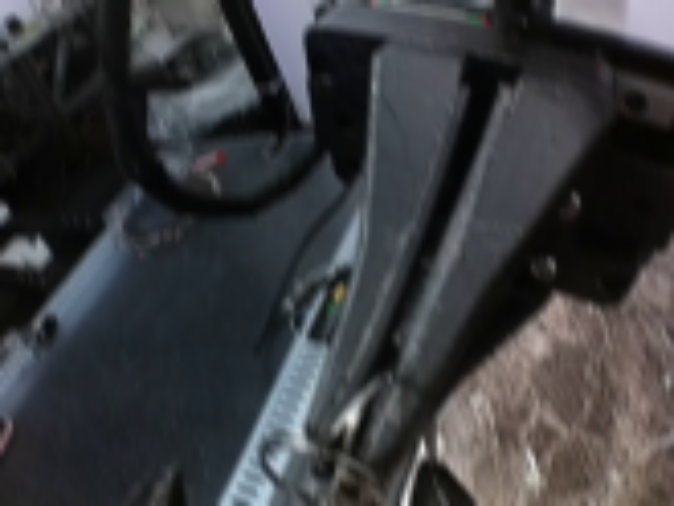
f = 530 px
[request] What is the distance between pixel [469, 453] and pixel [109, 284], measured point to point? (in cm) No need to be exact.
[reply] 46
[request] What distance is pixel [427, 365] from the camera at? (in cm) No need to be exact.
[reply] 8
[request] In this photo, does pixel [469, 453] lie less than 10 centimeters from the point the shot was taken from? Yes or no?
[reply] no
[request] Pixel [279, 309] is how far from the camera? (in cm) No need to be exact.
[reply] 49
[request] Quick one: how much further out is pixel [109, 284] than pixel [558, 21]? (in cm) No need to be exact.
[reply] 50
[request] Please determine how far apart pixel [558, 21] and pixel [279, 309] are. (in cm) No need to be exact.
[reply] 41
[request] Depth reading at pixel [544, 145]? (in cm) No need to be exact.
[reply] 9
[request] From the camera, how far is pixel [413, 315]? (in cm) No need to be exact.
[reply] 9
